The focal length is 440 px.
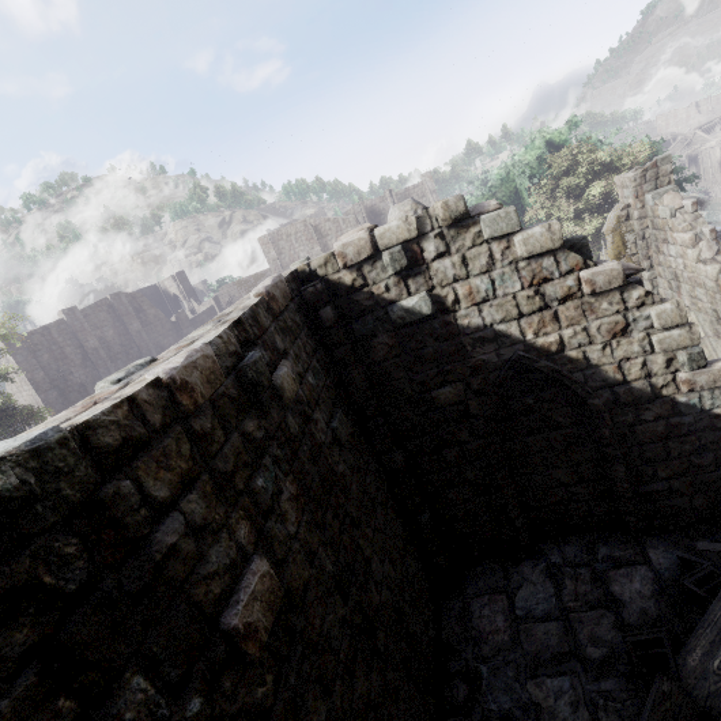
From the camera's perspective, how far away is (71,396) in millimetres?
39086

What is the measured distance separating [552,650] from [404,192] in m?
53.7

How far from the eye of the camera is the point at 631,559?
25.7 feet

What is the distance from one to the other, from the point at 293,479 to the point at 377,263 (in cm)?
383

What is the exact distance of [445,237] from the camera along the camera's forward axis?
668 centimetres

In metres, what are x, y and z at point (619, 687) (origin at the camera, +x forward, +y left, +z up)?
(6.23, -3.68, -4.64)

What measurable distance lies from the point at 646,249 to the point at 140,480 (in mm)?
17203

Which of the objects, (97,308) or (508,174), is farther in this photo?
(97,308)

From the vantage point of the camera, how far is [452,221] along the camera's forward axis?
21.3 feet

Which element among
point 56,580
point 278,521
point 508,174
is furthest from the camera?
point 508,174

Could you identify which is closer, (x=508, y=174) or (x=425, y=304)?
(x=425, y=304)

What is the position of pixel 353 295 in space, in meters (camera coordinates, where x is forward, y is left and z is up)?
(7.15, 0.12, 1.08)

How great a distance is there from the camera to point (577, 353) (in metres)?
7.04

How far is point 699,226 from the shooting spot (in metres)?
12.7

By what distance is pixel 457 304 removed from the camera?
276 inches

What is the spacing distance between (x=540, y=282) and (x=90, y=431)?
632 centimetres

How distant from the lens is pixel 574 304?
22.3 feet

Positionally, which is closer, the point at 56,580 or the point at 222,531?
the point at 56,580

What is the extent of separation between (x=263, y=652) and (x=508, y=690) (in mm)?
5510

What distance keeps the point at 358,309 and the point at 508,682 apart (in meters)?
6.32

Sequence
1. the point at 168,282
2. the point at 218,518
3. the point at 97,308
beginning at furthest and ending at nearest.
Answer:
the point at 168,282
the point at 97,308
the point at 218,518

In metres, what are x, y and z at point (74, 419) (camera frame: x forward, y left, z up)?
(2.48, 1.61, -0.33)

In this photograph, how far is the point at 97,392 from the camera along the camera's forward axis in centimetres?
317
